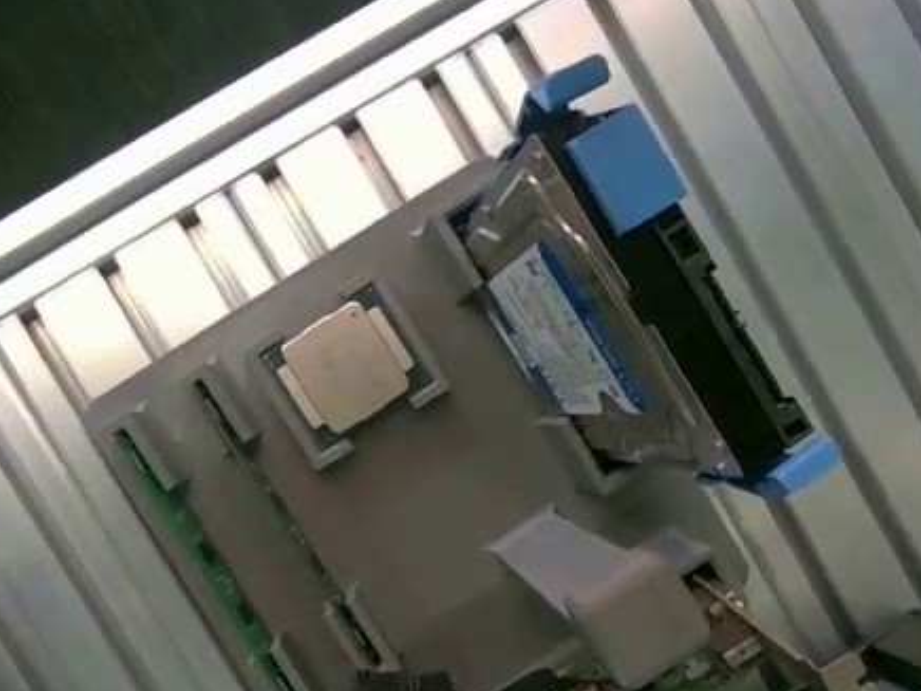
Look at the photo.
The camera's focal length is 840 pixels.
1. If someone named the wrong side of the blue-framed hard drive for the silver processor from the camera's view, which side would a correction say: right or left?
Left
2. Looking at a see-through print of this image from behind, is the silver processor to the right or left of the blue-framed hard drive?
Right
